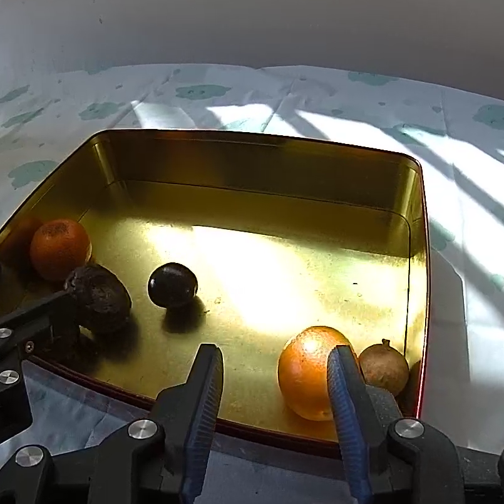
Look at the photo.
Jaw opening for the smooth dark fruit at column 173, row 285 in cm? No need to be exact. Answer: 3
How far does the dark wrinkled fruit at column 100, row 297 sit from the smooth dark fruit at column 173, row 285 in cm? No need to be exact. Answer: 4
